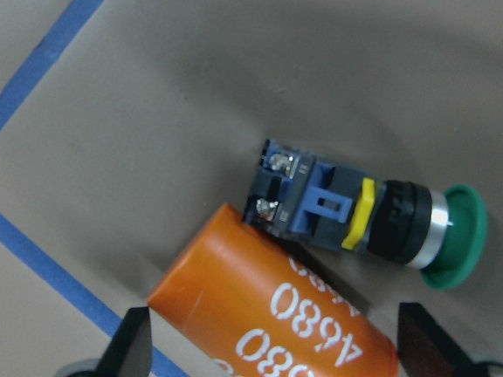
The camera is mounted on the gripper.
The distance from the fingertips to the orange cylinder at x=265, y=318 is 0.033 meters.
